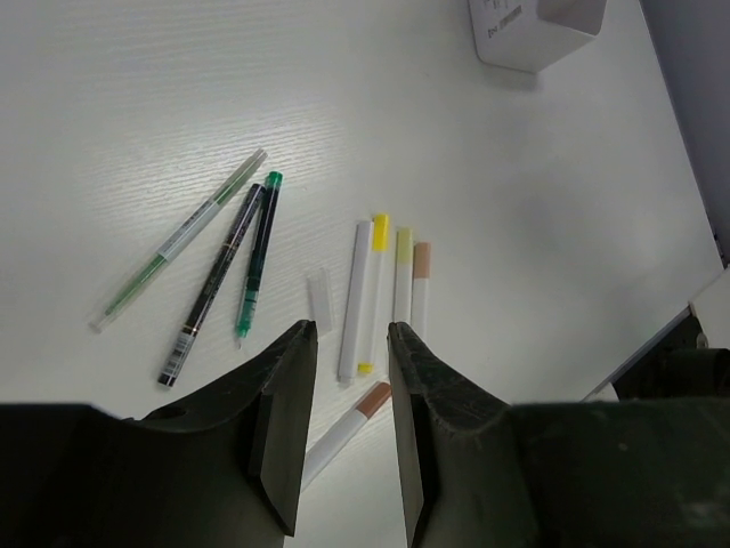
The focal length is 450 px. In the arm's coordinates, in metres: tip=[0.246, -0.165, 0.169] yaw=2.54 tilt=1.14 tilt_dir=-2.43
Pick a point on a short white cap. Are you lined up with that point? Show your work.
Short white cap: pixel (321, 299)
Spot straight below the gripper: (239, 346)
Offset right in the image ≈ 0.056 m
Offset up in the image ≈ 0.033 m
Image right, in the arm's axes = (cos(yaw), sin(yaw)) = (cos(2.54), sin(2.54)) = (-0.824, 0.566)
Image up, in the arm's axes = (-sin(yaw), cos(yaw)) = (-0.566, -0.824)
Move = offset right × image right + offset up × image up = 0.056 × (-0.824, 0.566) + 0.033 × (-0.566, -0.824) = (-0.065, 0.005) m
New position = tip + move = (0.246, -0.165) + (-0.065, 0.005) = (0.181, -0.160) m
Length of the move = √((-0.065)² + 0.005²) = 0.065 m
Lined up (within 0.02 m)? 0.065 ≥ 0.02, so no
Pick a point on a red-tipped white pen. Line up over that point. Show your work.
Red-tipped white pen: pixel (348, 426)
Spot straight below the gripper: (239, 346)
Offset right in the image ≈ 0.078 m
Offset up in the image ≈ -0.056 m
Image right, in the arm's axes = (cos(yaw), sin(yaw)) = (cos(2.54), sin(2.54)) = (-0.824, 0.566)
Image up, in the arm's axes = (-sin(yaw), cos(yaw)) = (-0.566, -0.824)
Move = offset right × image right + offset up × image up = 0.078 × (-0.824, 0.566) + (-0.056) × (-0.566, -0.824) = (-0.033, 0.090) m
New position = tip + move = (0.246, -0.165) + (-0.033, 0.090) = (0.213, -0.075) m
Length of the move = √((-0.033)² + 0.090²) = 0.096 m
Lined up before the move (within 0.02 m)? 0.096 ≥ 0.02, so no
